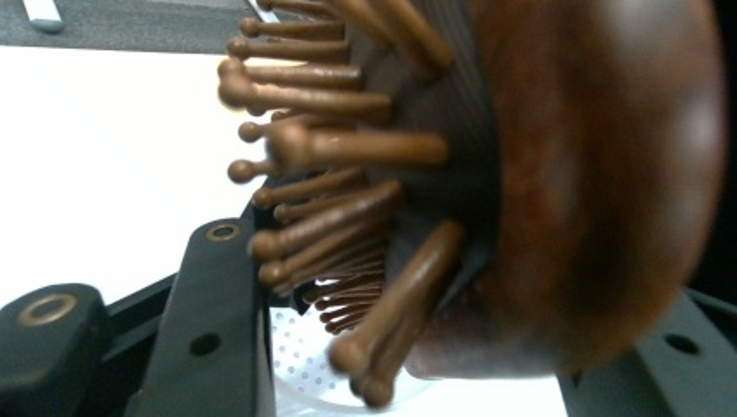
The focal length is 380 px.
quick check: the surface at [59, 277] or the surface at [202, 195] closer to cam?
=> The surface at [59, 277].
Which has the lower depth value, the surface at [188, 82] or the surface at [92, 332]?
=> The surface at [92, 332].
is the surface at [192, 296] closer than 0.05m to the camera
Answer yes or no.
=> No.
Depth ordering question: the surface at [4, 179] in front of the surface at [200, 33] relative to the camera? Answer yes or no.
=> Yes.
